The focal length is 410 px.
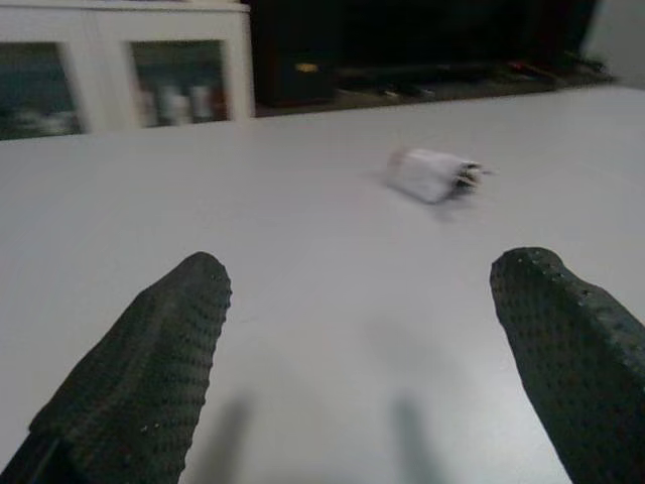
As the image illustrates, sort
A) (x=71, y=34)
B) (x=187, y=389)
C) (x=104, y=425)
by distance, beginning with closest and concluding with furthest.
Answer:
(x=104, y=425)
(x=187, y=389)
(x=71, y=34)

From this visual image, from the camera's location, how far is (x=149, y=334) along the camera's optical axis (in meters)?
0.07

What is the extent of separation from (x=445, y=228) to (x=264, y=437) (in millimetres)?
238

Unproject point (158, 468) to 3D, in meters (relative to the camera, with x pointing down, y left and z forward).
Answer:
(0.036, 0.026, 0.064)

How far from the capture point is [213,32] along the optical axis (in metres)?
0.98

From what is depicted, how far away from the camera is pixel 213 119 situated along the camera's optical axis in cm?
112.2

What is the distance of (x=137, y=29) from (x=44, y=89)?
24.4 centimetres

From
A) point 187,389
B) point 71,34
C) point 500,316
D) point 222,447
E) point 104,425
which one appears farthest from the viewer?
point 71,34

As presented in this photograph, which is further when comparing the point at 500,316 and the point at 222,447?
the point at 222,447

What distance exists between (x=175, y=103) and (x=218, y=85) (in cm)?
12.0

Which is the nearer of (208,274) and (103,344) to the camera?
(103,344)

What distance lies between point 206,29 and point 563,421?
1097mm

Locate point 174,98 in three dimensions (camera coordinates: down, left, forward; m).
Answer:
(-0.367, 0.389, 1.049)

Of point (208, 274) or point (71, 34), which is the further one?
point (71, 34)

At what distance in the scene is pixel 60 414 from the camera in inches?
2.13

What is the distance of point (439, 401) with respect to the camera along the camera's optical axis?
0.640 feet

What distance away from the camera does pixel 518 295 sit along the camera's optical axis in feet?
0.30

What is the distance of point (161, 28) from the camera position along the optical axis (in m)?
0.93

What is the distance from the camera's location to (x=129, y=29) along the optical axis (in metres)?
0.91

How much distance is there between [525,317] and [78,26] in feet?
3.53

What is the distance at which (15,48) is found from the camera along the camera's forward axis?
853 millimetres

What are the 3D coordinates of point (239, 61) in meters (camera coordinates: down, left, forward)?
(-0.458, 0.221, 1.039)

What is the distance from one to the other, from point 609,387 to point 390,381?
0.497ft
